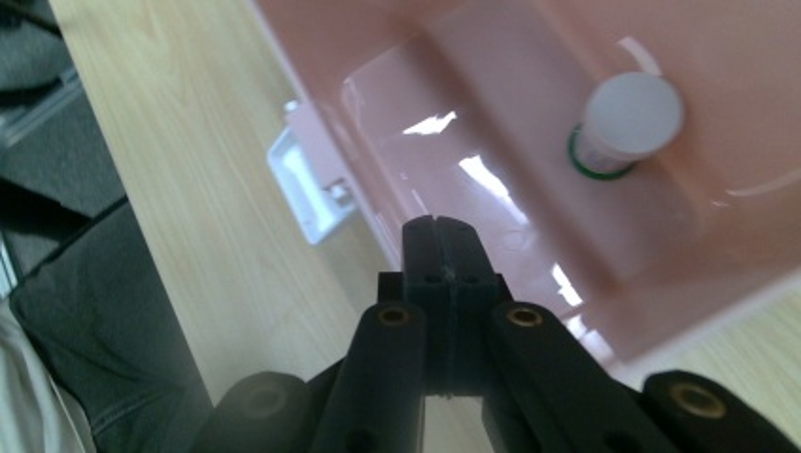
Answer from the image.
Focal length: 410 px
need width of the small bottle 1.5 inches.
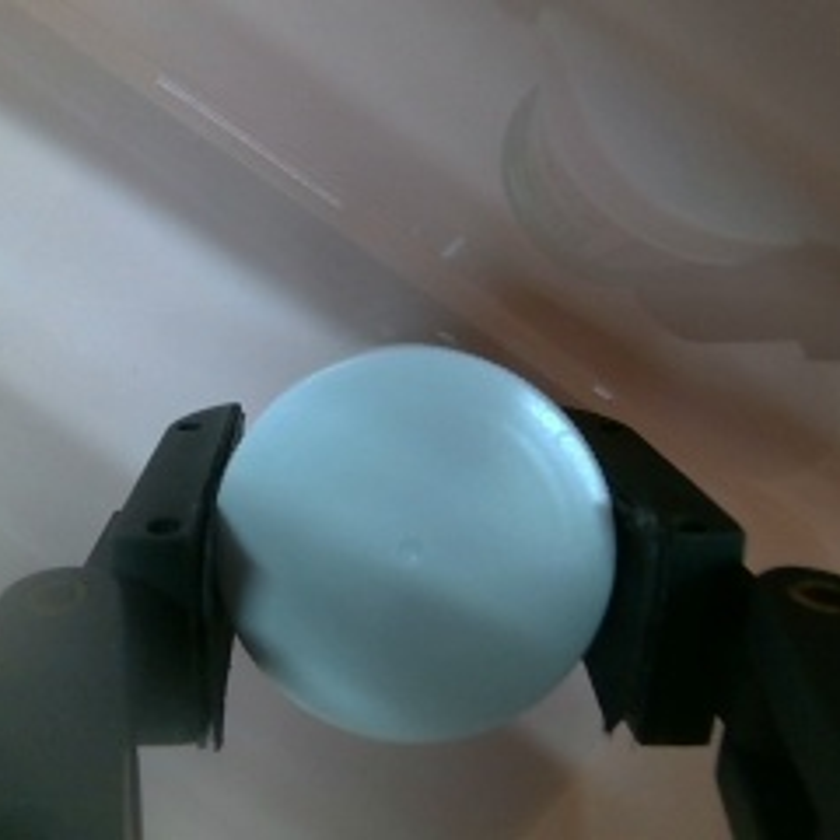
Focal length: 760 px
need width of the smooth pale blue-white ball 1.6 inches.
